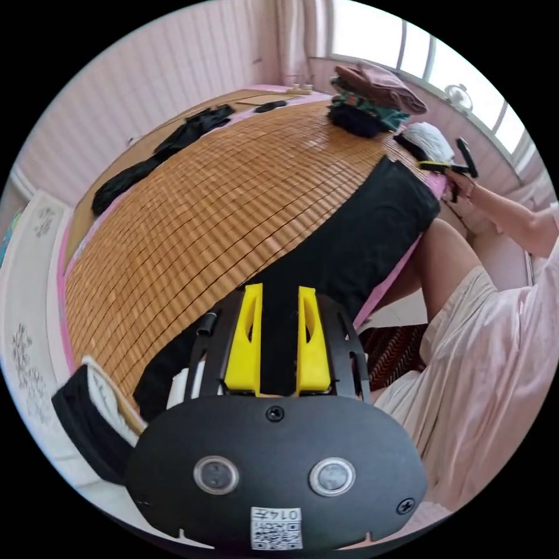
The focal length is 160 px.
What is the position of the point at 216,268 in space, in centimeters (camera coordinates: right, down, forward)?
(-17.5, -4.4, 41.0)

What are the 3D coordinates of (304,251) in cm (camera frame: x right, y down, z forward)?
(5.6, -8.6, 41.1)

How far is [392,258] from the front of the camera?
409 mm

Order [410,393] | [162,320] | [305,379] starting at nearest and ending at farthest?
1. [305,379]
2. [410,393]
3. [162,320]

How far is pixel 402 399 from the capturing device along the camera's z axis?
0.827 ft

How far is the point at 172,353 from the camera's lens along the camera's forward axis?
0.346m

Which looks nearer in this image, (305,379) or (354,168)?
(305,379)

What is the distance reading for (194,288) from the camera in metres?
0.395

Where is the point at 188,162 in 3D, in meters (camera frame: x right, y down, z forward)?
(-0.454, -0.585, 0.578)

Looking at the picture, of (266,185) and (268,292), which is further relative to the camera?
(266,185)

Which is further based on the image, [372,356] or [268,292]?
[372,356]

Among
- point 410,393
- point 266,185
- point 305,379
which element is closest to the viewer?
point 305,379

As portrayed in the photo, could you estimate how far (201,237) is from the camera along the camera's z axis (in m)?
0.443

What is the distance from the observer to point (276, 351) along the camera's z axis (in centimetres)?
34.8

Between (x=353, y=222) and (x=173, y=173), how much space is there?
2.658 ft

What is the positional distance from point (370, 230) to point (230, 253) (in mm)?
401

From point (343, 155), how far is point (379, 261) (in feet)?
1.676

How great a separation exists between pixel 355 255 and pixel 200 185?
0.604 meters

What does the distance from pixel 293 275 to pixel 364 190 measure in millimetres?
409

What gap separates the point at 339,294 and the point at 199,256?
0.385m

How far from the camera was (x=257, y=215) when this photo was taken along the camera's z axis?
458 millimetres

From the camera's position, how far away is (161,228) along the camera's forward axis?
46.5cm

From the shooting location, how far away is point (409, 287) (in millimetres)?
630
